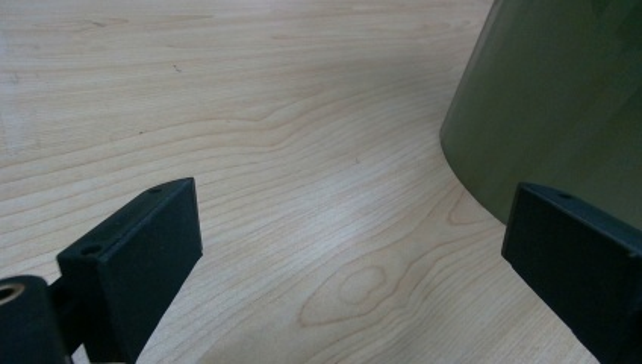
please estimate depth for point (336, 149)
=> Maybe 20.1 centimetres.
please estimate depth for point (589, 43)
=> Maybe 12.8 centimetres.
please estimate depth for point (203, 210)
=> Maybe 15.3 centimetres.
